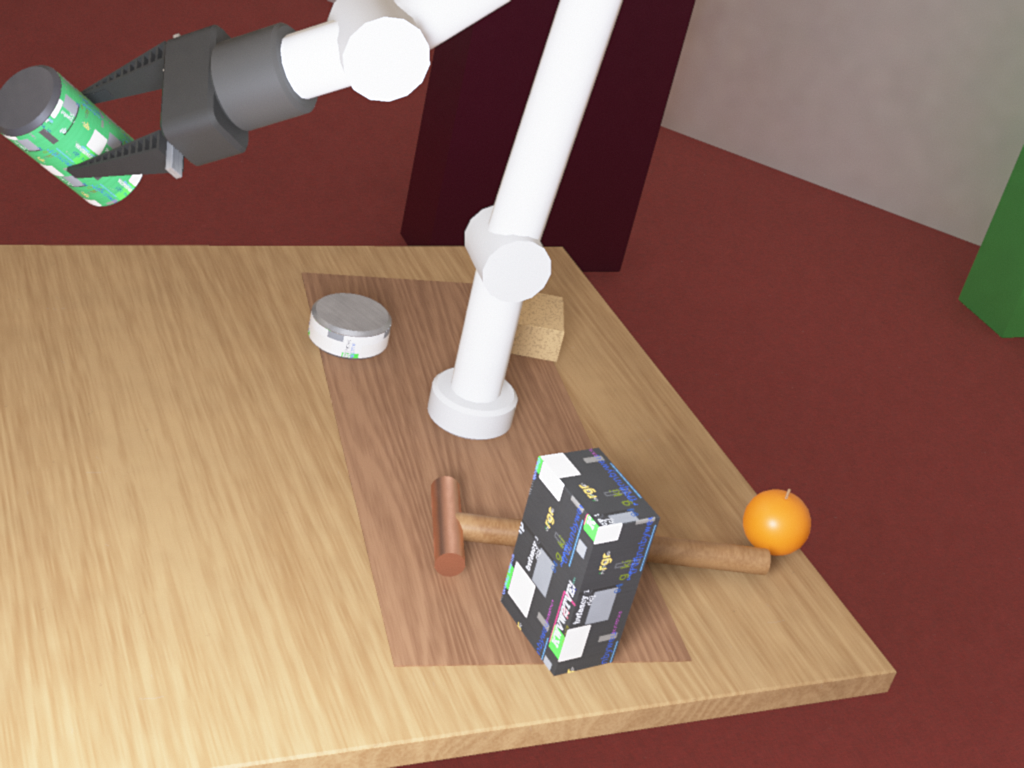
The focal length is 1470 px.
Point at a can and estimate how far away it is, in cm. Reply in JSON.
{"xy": [62, 131], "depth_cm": 117.0}
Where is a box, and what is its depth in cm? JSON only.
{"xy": [578, 559], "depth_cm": 114.5}
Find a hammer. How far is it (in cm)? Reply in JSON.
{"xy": [506, 531], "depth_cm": 131.2}
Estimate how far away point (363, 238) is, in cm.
329.4
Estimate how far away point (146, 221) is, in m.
3.153
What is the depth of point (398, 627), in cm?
120.9
